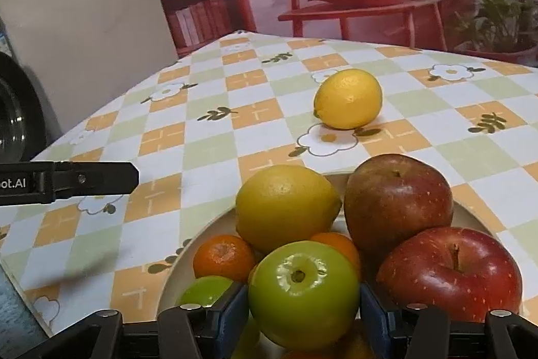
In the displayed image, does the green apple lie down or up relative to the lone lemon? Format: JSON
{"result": "down"}
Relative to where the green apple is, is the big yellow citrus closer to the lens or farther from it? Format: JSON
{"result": "farther"}
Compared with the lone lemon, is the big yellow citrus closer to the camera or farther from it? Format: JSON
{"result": "closer"}
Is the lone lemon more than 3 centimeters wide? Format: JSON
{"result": true}
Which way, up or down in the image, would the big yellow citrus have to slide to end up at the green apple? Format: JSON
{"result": "down"}
